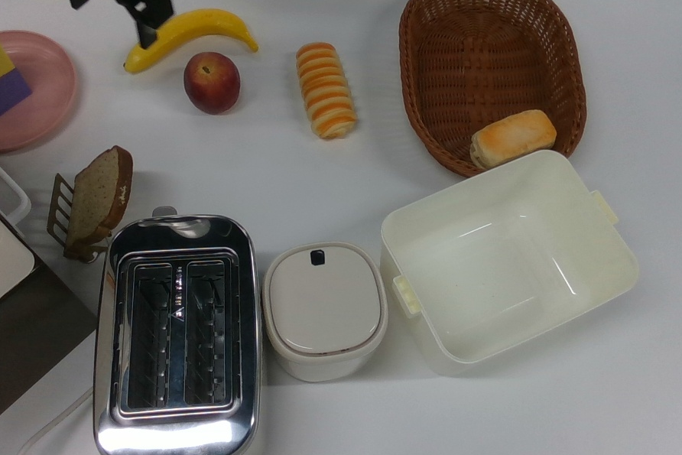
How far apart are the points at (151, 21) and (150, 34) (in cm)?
3.3
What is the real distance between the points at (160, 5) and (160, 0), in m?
0.019
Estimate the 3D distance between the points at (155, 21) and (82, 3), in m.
0.129
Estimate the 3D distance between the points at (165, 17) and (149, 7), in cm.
2.6
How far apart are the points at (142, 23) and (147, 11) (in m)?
0.022
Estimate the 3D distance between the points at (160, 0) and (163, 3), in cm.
1.4
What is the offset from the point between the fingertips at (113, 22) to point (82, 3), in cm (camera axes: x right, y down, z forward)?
-3.6, -2.3, 0.8
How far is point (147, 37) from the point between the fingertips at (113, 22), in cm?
5.6
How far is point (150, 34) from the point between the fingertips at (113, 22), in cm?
6.2
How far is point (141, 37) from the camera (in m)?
0.691
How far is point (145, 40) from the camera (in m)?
0.697
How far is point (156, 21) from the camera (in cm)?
65.3
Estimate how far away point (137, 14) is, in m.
0.660
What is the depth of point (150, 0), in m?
0.633
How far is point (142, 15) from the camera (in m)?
0.663
